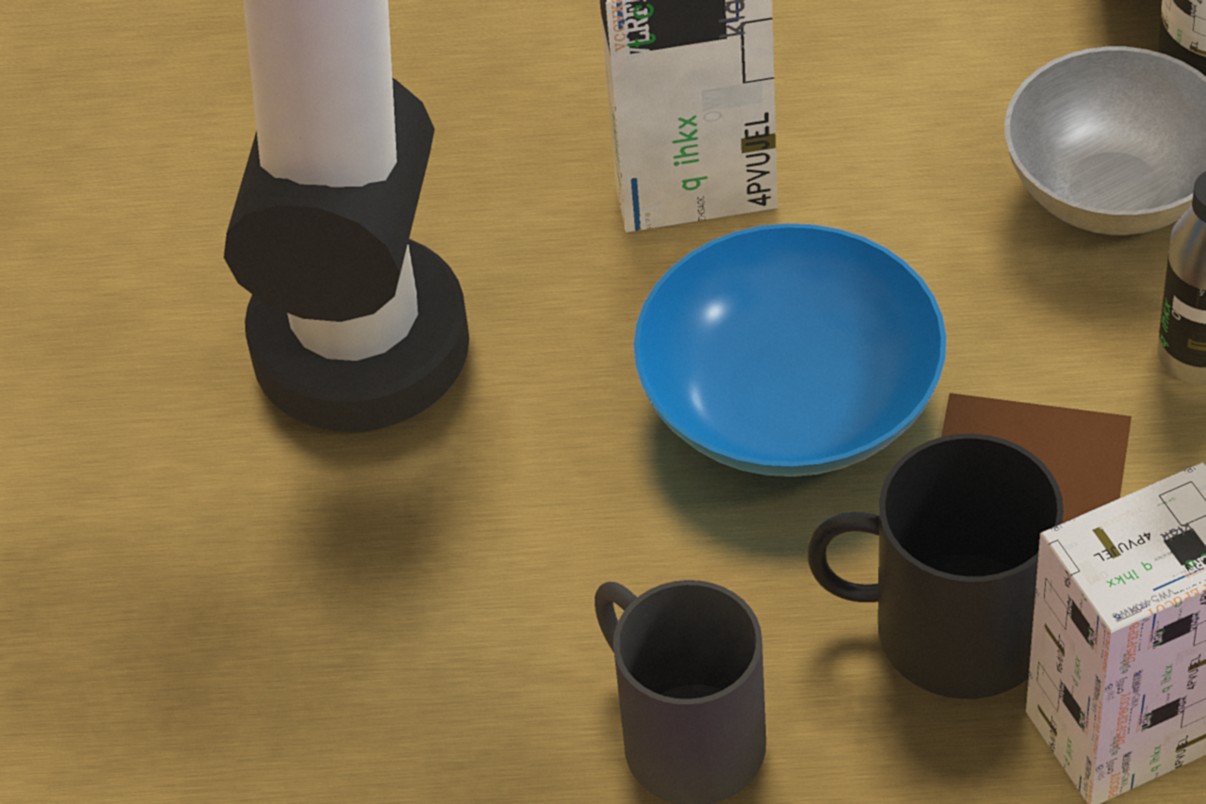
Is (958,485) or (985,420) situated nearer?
(958,485)

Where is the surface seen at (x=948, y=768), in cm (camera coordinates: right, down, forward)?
(17.6, 18.7, 161.3)

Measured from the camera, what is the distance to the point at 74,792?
1637 mm

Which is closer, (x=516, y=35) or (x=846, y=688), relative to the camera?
(x=846, y=688)

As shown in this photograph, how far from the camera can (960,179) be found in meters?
1.859

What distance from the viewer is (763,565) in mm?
1698

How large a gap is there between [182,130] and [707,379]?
1.249 feet

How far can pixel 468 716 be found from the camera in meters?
1.650

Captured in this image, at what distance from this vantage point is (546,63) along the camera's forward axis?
6.360ft

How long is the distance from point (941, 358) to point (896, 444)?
0.189ft

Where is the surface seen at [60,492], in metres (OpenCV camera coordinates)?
(-0.302, 0.051, 1.758)

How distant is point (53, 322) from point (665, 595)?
45.6 cm

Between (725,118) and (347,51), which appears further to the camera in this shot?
(725,118)

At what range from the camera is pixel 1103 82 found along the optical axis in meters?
1.857

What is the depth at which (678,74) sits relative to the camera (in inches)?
69.01

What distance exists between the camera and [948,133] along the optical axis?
1.882 meters

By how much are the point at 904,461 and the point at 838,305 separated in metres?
0.207
